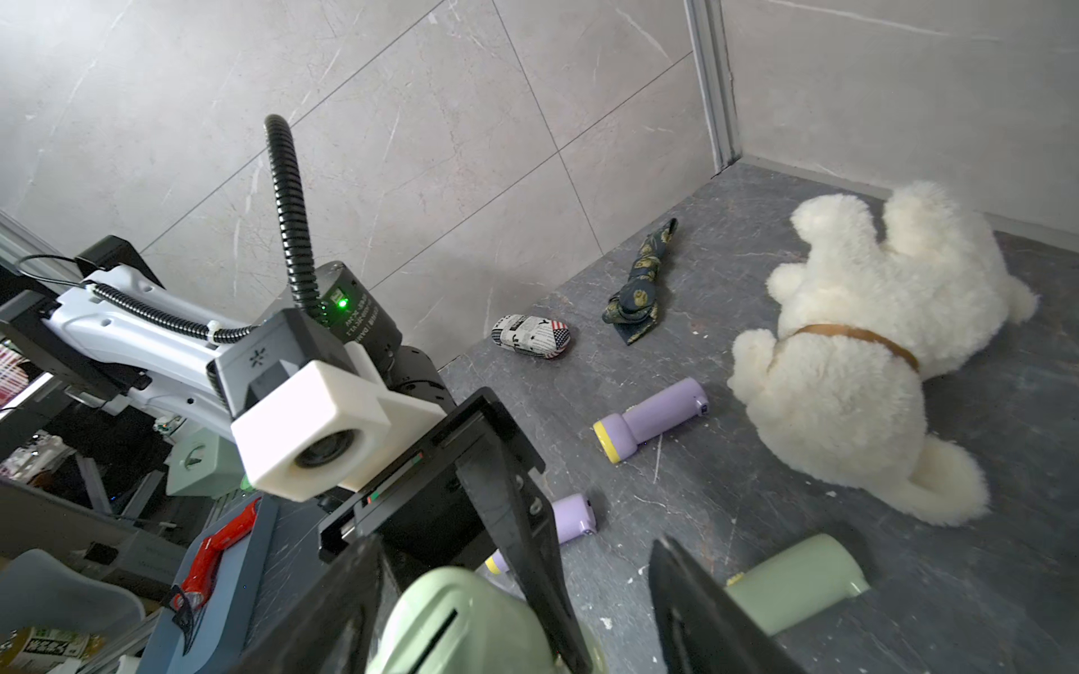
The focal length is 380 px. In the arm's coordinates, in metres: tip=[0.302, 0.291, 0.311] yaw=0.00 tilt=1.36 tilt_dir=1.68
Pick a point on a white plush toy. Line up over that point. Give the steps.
White plush toy: at (893, 310)
Where the gripper would land: below the picture
Gap right in the picture ≈ 0.220 m
Gap up in the picture ≈ 0.195 m
Picture right, in the arm's axes = (cos(yaw), sin(yaw)) = (cos(0.00), sin(0.00)) = (1.000, 0.000)
Picture up, in the arm's axes = (-sin(yaw), cos(yaw)) = (0.000, 1.000)
Move = gap right × picture right + gap up × picture up = 0.220 × (1.000, 0.000) + 0.195 × (0.000, 1.000) = (0.220, 0.195) m
Target = tip + move = (0.302, 0.291) + (0.220, 0.195) = (0.522, 0.486) m
Length of the move = √(0.220² + 0.195²) = 0.294 m
Lined up before the move (within 0.02 m)? 0.294 ≥ 0.02, so no
